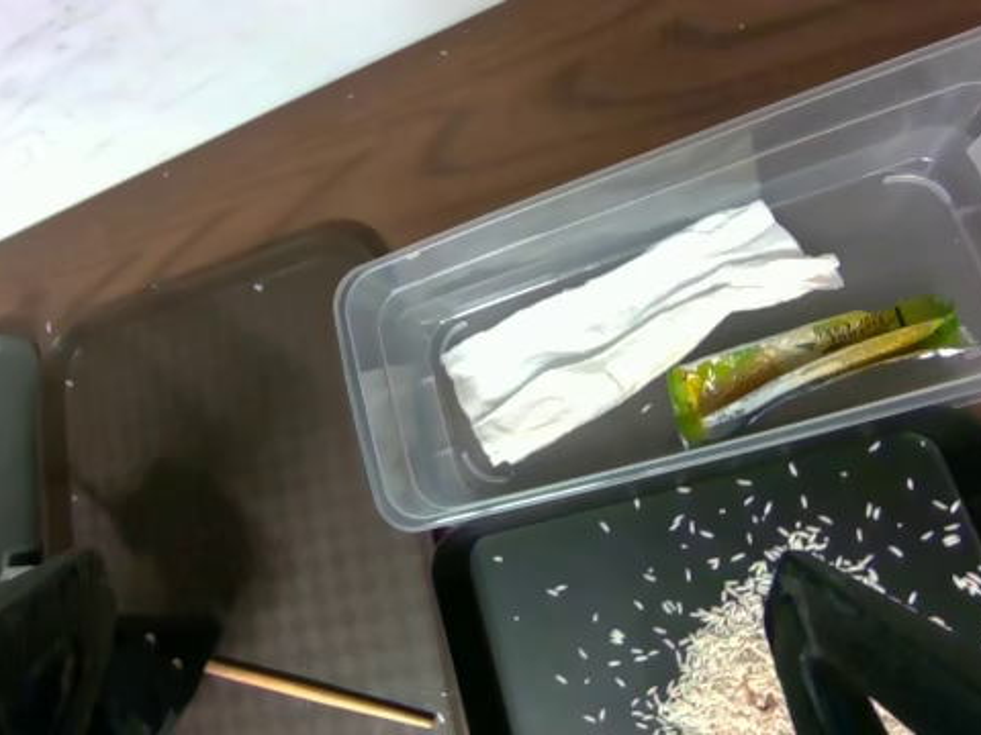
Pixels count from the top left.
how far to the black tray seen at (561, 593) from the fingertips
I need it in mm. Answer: 299 mm
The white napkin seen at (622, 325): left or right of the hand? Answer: Right
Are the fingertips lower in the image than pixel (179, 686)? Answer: No
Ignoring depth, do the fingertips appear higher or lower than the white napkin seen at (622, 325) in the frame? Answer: Lower
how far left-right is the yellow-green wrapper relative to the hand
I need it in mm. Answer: Right: 184 mm
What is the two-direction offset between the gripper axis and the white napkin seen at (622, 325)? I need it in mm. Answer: Right: 104 mm, down: 62 mm
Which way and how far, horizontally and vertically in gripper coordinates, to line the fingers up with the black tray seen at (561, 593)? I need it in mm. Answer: Right: 71 mm, down: 198 mm
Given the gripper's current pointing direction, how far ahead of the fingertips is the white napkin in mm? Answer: 272 mm
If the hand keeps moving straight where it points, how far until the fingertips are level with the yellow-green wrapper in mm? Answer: 227 mm
